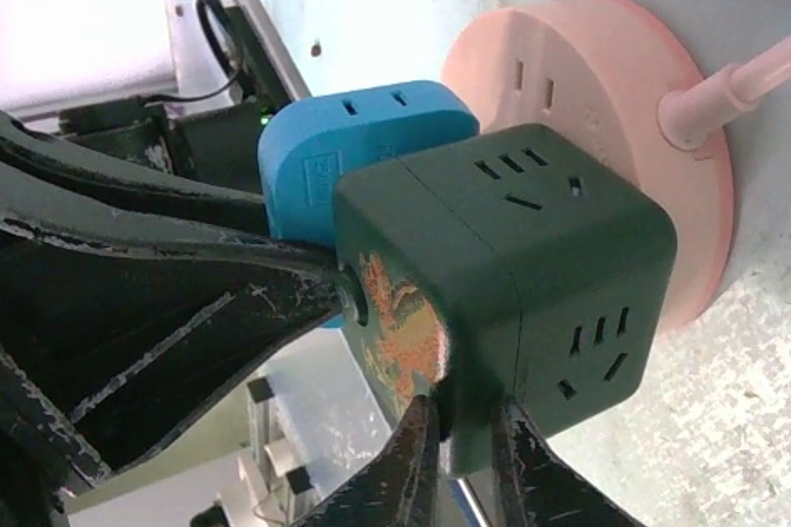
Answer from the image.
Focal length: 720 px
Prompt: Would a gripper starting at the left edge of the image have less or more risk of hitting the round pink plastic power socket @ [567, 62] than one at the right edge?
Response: less

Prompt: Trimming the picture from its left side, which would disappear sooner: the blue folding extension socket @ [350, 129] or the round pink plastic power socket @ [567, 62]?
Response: the blue folding extension socket

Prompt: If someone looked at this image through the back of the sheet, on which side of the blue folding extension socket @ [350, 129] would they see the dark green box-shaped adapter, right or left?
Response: left

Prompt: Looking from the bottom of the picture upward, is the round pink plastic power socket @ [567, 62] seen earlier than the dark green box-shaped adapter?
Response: no

